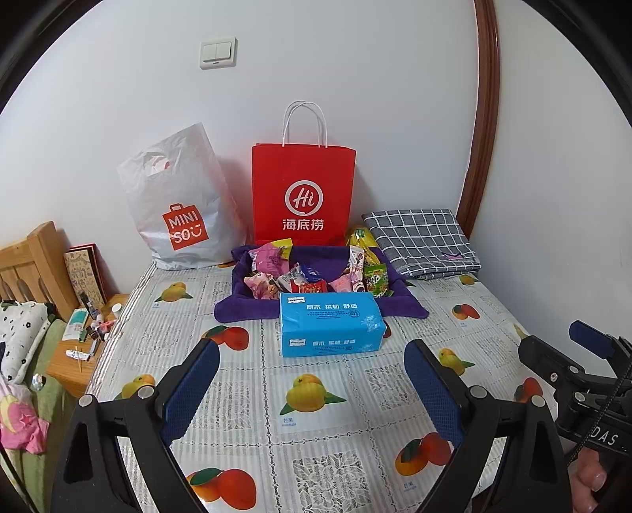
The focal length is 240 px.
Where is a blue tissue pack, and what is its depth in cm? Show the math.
Position in the image: (319, 323)
Edge pixels: (280, 325), (384, 323)
Span in pixels = sqrt((384 - 280)^2 + (325 - 323)^2) = 104 px
True span: about 15.2 cm
Depth = focal length * true span / span in pixels = 240 * 15.2 / 104 = 35.1 cm
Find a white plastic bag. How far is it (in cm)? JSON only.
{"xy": [183, 209], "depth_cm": 44.3}
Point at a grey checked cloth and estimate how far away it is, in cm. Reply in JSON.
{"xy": [424, 243], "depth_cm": 63.3}
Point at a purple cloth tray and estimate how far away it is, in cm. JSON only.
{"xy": [330, 261], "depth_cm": 58.8}
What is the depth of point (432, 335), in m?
0.400
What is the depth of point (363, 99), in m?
0.496
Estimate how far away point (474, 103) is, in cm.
50.7
